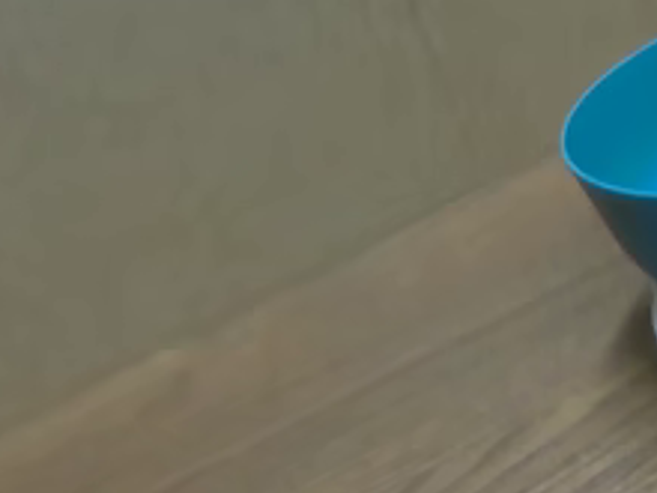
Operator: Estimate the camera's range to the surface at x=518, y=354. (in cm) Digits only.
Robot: 44
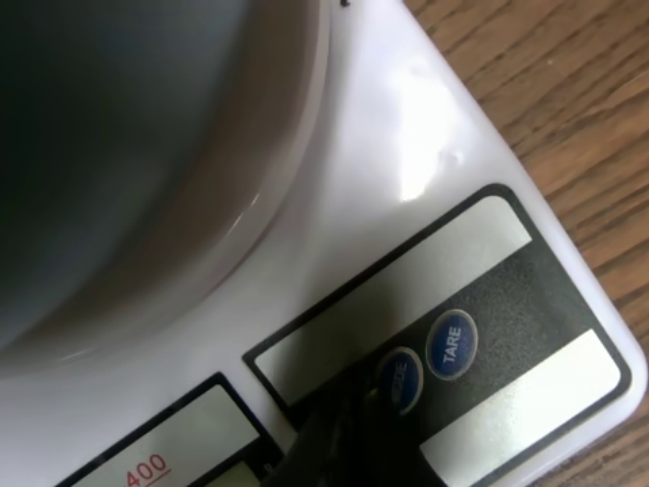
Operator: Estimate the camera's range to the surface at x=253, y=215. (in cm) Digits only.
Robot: 9
